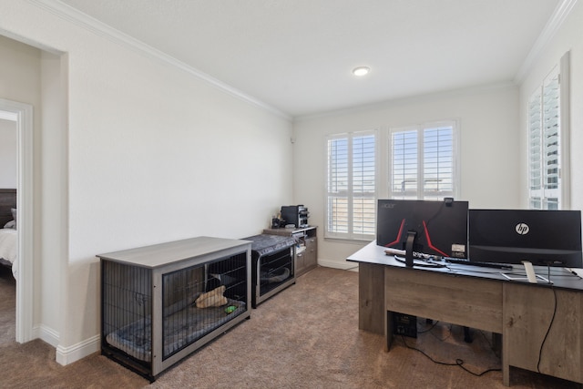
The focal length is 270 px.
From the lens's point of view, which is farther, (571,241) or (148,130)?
(148,130)

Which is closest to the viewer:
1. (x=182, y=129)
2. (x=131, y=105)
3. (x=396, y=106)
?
(x=131, y=105)

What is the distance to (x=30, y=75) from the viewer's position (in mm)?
2197

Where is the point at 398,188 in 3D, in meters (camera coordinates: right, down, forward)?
(1.59, -0.09, 3.99)

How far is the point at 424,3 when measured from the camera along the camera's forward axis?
194cm

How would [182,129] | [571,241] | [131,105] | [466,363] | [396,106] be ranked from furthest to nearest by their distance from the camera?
[396,106], [182,129], [131,105], [466,363], [571,241]

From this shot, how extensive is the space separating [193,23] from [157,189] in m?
1.50

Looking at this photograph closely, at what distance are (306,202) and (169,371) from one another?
3.27 meters

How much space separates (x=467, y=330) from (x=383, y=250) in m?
0.93

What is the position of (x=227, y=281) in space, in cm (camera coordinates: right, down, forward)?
(-68, 91, 284)

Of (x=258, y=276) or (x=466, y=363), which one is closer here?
(x=466, y=363)

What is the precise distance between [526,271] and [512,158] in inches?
91.2

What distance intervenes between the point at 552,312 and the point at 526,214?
59 centimetres

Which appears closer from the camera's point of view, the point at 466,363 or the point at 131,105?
the point at 466,363

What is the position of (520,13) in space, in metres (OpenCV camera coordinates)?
(1.74, -1.38, 2.04)

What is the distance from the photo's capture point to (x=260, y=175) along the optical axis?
4.07 meters

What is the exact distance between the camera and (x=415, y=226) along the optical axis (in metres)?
2.06

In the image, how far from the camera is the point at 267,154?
4242 mm

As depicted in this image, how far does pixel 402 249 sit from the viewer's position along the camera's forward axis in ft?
6.98

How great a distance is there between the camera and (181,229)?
113 inches

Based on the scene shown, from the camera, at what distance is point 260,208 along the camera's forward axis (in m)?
4.09

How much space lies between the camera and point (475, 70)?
3027 millimetres

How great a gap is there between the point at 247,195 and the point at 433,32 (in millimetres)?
2764
